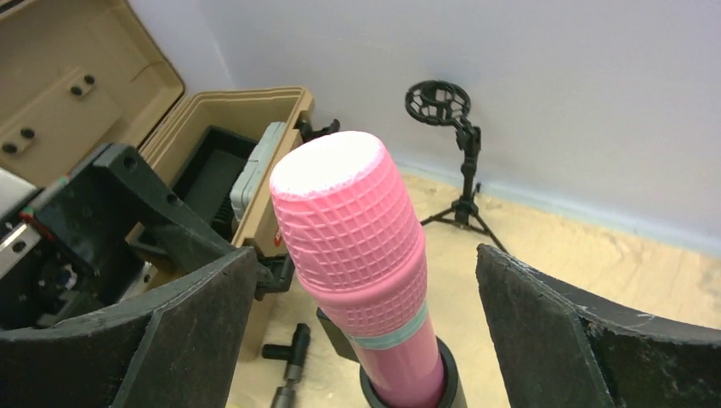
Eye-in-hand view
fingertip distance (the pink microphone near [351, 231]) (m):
0.049
